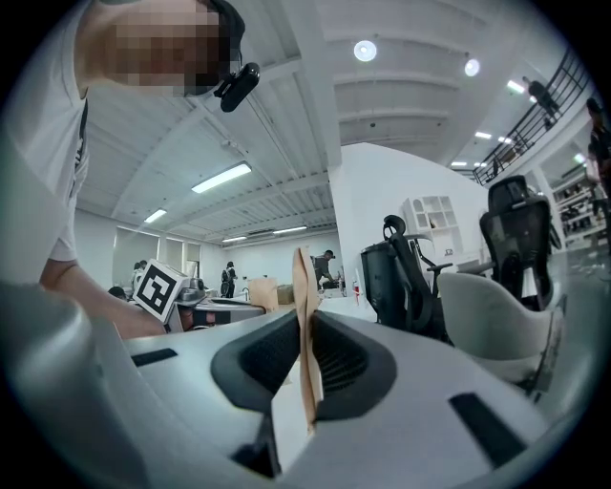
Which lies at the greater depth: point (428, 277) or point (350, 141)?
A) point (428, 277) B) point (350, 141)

B)

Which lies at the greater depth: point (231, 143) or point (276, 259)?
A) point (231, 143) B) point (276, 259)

B)

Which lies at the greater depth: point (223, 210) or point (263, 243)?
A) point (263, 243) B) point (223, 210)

A)

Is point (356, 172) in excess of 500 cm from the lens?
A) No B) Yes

A)

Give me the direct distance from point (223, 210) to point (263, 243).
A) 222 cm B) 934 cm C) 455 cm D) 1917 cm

A)

